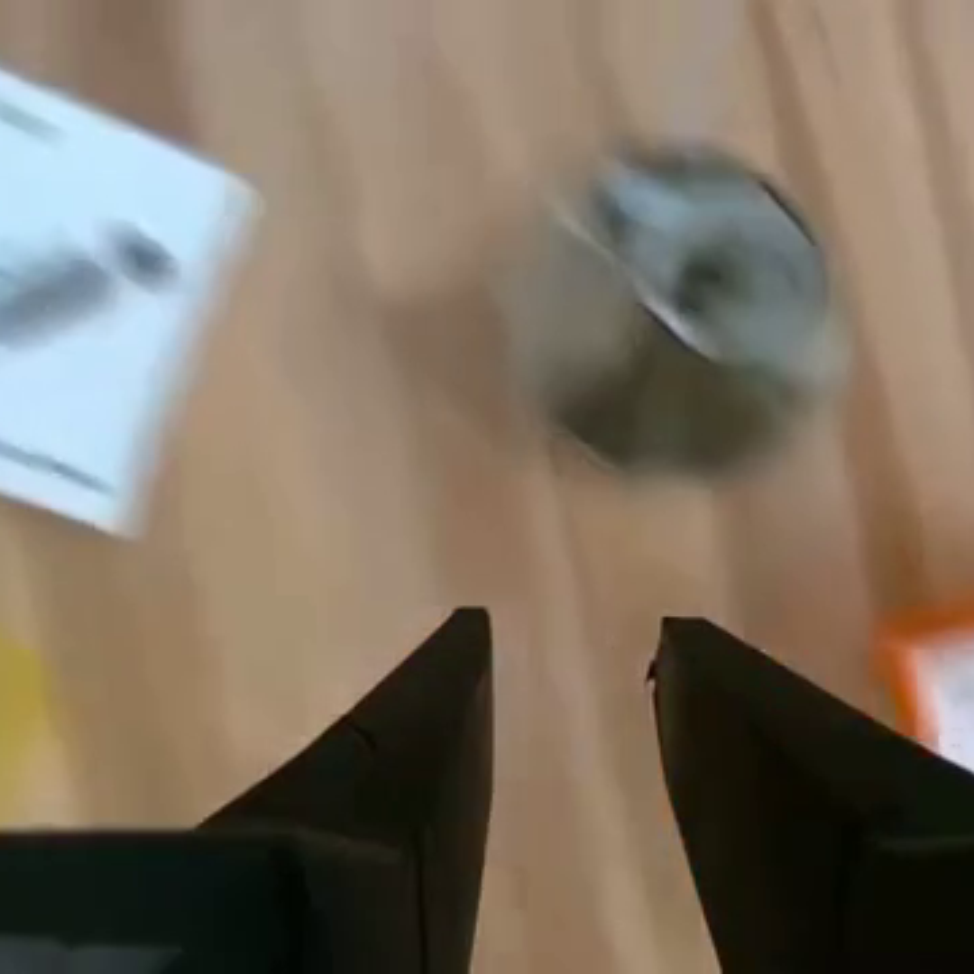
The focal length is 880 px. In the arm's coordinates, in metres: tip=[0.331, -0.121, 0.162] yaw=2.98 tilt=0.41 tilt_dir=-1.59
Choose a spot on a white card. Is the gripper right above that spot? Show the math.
White card: at (36, 282)
Where the gripper would land: (572, 572)
Error right in the image ≈ -0.160 m
Error up in the image ≈ 0.086 m
Image right, in the arm's axes = (cos(yaw), sin(yaw)) = (cos(2.98), sin(2.98)) = (-0.987, 0.161)
Image up, in the arm's axes = (-sin(yaw), cos(yaw)) = (-0.161, -0.987)
Move = error right · image right + error up · image up = -0.160 · (-0.987, 0.161) + 0.086 · (-0.161, -0.987) = (0.144, -0.111) m
Target = tip + move = (0.331, -0.121) + (0.144, -0.111) = (0.475, -0.232) m
Distance to move = √(0.144² + (-0.111)²) = 0.182 m
Lined up (within 0.02 m)? 0.182 ≥ 0.02, so no
